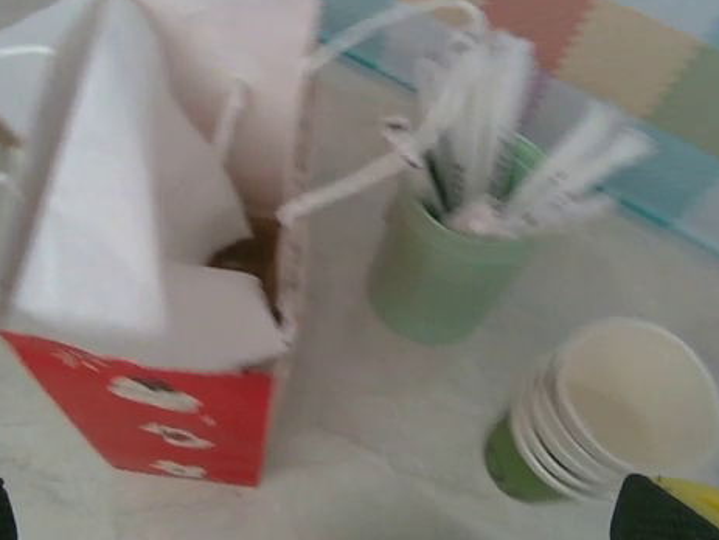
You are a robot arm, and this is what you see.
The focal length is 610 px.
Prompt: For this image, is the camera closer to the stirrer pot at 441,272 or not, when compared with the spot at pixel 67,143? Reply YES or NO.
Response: NO

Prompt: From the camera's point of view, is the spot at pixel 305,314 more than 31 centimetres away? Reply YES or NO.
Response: YES

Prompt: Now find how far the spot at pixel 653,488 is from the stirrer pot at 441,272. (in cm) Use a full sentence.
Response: The actual distance between the stirrer pot at 441,272 and the spot at pixel 653,488 is close to 35.4 centimetres.

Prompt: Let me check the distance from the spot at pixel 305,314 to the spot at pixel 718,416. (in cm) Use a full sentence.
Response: As the crow flies, the spot at pixel 305,314 to the spot at pixel 718,416 is 30.0 centimetres.

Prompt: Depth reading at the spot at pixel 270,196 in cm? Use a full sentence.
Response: From the viewpoint of this photo, the spot at pixel 270,196 is 47.5 centimetres away.

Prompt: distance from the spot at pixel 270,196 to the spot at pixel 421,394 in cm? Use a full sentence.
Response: As the crow flies, the spot at pixel 270,196 to the spot at pixel 421,394 is 20.0 centimetres.

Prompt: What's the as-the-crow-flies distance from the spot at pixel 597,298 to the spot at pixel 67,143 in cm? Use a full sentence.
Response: Taking depth into account, the spot at pixel 597,298 and the spot at pixel 67,143 are 47.1 centimetres apart.

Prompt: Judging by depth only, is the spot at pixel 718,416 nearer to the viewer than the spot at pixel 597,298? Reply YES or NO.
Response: YES

